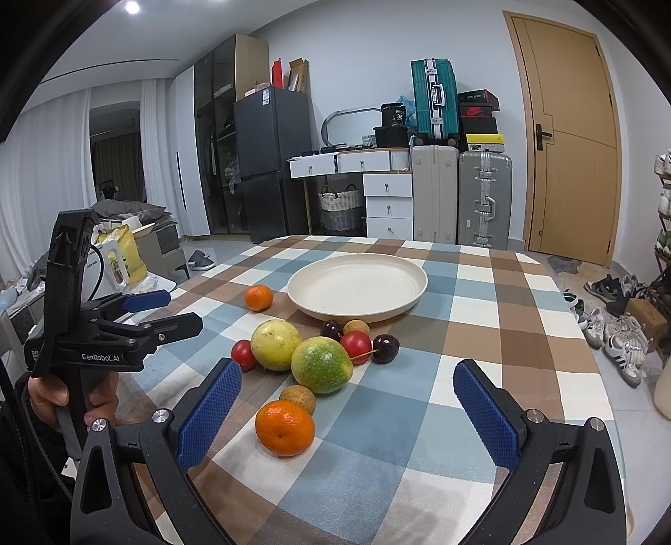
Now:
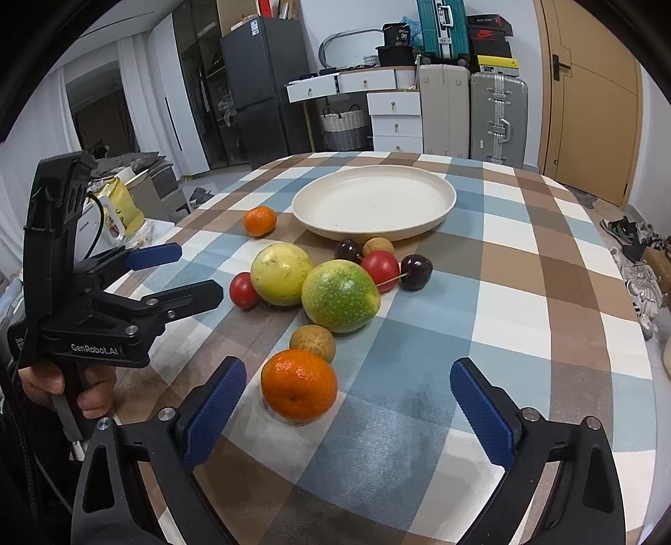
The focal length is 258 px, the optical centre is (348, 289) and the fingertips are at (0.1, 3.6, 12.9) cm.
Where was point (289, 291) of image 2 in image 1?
[282, 358]
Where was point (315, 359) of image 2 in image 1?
[299, 408]
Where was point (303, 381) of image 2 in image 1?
[289, 422]
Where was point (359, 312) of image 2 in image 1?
[335, 377]
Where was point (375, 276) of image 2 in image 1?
[350, 351]
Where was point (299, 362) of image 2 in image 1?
[287, 408]
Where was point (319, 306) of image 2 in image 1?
[304, 370]
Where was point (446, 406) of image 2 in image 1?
[405, 451]
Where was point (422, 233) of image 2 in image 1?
[396, 316]
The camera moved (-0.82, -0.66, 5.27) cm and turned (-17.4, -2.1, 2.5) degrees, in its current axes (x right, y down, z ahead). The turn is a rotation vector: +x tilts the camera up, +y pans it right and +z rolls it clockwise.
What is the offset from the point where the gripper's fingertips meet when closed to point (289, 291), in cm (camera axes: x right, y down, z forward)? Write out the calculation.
Same point in image 1: (282, 358)
Lens distortion: too large to triangulate
Depth by eye: about 19.5 cm
Right of the camera = (x - centre x) * depth / focal length = (289 - 348) * 19.5 / 258 = -4.5 cm
Down from the camera = (y - centre y) * depth / focal length = (291 - 289) * 19.5 / 258 = 0.2 cm
From the fingertips = (right, down, depth) - fingertips = (-4.5, 0.2, 19.5) - (0.1, 3.6, 12.9) = (-4.6, -3.4, 6.6) cm
Would the fingertips close on that exact spot? no
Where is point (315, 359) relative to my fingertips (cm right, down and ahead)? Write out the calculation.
Same point in image 1: (299, 408)
Lens distortion: too large to triangulate
Depth by eye: about 14.3 cm
Right of the camera = (x - centre x) * depth / focal length = (315 - 348) * 14.3 / 258 = -1.8 cm
Down from the camera = (y - centre y) * depth / focal length = (359 - 289) * 14.3 / 258 = 3.9 cm
From the fingertips = (right, down, depth) - fingertips = (-1.8, 3.9, 14.3) - (0.1, 3.6, 12.9) = (-1.9, 0.3, 1.4) cm
Would the fingertips close on that exact spot? maybe
